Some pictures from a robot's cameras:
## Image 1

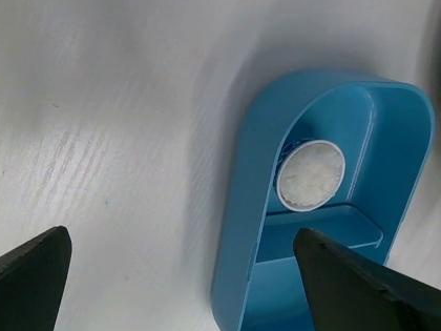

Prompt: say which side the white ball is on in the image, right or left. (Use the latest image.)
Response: Right

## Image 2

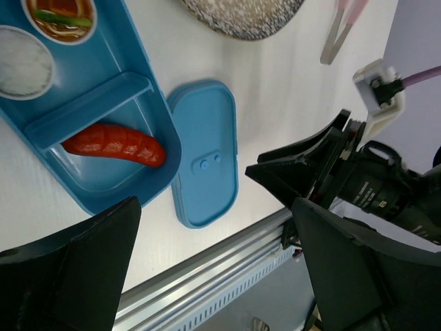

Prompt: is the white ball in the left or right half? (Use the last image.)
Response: Left

